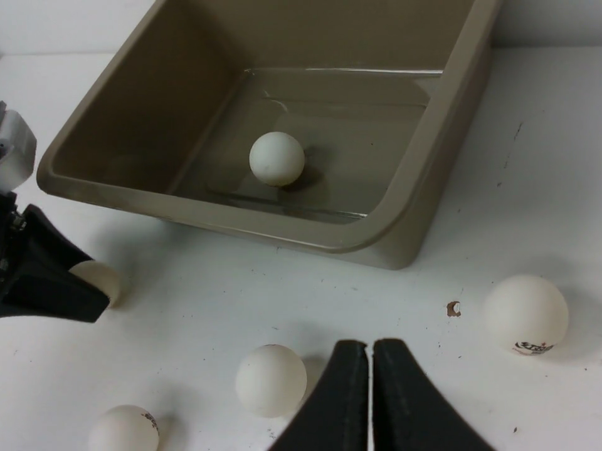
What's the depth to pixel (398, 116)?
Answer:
about 42.8 cm
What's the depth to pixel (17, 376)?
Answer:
about 46.4 cm
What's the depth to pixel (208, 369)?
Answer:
about 38.1 cm
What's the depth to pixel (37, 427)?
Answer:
about 42.5 cm
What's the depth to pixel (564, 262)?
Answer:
about 30.4 cm
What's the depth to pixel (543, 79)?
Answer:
about 38.0 cm
